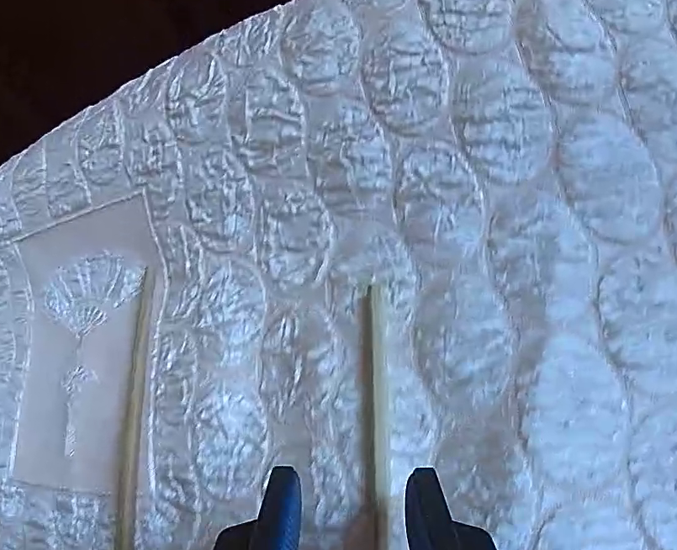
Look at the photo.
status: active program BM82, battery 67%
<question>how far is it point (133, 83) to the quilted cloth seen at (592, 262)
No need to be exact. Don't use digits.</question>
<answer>two hundred nineteen millimetres</answer>
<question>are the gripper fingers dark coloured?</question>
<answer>yes, they're dark</answer>
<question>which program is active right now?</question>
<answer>the active program is BM82.</answer>
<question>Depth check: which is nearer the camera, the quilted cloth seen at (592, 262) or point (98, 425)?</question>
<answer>the quilted cloth seen at (592, 262)</answer>
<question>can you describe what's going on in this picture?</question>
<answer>a shiny, pale quilted fabric with rounded stitched shapes fills most of the view, with a smooth panel showing a fan design on the left. two thin, light wooden-looking sticks lie over it, and two dark gripper fingers poke in from the bottom. the top left corner is dark.</answer>
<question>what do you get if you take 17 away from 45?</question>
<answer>28</answer>
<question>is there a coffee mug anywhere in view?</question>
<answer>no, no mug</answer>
